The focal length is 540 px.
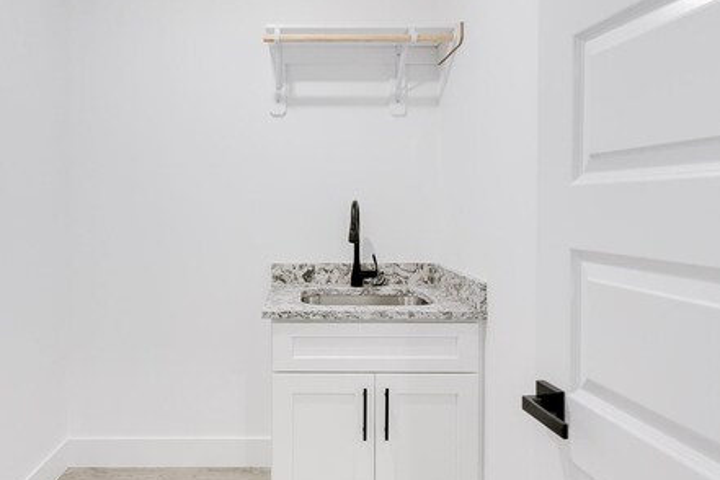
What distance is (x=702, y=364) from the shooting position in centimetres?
60

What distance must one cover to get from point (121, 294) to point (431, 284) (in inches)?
58.4

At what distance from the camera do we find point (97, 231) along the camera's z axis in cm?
246

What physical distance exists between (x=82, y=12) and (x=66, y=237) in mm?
1080

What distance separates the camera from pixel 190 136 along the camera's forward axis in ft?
8.14

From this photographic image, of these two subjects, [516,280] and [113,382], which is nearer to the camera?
[516,280]

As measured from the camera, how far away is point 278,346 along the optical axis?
1.95m

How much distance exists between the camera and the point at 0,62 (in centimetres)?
186

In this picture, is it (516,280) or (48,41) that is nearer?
(516,280)

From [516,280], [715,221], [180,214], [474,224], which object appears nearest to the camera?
[715,221]

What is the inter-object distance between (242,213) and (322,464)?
3.87 feet

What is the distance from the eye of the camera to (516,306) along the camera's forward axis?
1749mm

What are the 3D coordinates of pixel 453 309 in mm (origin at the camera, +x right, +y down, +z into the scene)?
(333, 253, 2030)

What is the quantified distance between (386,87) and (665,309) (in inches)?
81.7

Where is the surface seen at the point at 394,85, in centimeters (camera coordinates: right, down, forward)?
(15, -73, 254)

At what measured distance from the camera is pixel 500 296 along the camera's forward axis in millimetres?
1880

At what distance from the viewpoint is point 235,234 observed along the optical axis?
2.53m

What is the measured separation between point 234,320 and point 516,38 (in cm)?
172

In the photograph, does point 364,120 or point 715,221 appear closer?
point 715,221

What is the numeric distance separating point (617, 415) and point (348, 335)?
1.29 meters

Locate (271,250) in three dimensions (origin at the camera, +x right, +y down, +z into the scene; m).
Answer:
(-0.43, 0.05, 2.56)

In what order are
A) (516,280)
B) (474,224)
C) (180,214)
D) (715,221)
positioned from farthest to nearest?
(180,214)
(474,224)
(516,280)
(715,221)

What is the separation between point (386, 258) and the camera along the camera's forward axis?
103 inches
